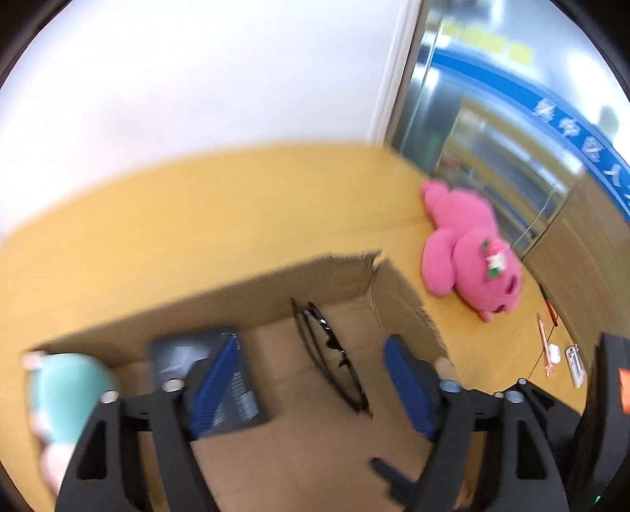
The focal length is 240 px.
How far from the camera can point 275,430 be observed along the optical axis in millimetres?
209

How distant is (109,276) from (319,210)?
396 mm

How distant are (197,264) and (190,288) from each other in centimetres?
4.2

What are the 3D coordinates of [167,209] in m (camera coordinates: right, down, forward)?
(-0.279, -0.122, 0.401)

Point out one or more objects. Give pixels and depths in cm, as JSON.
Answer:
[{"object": "dark charger box", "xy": [243, 374], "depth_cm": 20.4}, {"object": "open cardboard box", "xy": [275, 284], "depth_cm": 24.0}, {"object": "pink plush toy", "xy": [468, 252], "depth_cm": 32.4}, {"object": "table", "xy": [196, 205], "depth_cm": 41.7}]

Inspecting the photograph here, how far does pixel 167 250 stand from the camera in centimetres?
34.0

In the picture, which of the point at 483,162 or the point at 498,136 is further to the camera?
the point at 483,162

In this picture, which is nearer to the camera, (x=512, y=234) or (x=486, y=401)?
(x=486, y=401)

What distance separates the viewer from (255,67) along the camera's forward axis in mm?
424

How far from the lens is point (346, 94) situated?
579 millimetres

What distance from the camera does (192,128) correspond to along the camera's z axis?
48.1 centimetres

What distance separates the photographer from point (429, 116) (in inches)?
24.53

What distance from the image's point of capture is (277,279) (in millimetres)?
237

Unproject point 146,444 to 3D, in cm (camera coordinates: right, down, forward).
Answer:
(-17.7, 18.5, 16.4)

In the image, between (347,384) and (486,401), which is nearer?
(486,401)

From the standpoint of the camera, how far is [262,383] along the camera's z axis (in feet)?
0.782

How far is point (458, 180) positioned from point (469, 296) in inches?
19.69

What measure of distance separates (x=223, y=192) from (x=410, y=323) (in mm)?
415
